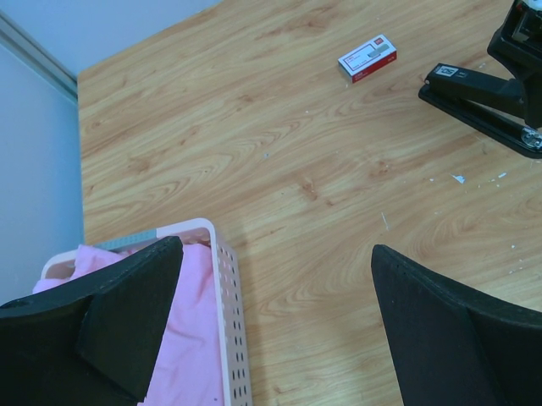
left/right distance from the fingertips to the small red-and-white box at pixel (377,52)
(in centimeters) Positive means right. 12.7
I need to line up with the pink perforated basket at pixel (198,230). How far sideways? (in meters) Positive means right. -0.081
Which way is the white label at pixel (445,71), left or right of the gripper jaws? right
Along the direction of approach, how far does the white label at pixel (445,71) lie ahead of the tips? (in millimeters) 283
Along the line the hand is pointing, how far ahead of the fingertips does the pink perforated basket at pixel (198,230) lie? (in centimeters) 11.3
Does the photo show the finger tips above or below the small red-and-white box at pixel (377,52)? Below
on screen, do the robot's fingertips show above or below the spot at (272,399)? Above
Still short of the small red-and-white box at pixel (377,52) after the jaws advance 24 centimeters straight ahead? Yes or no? Yes
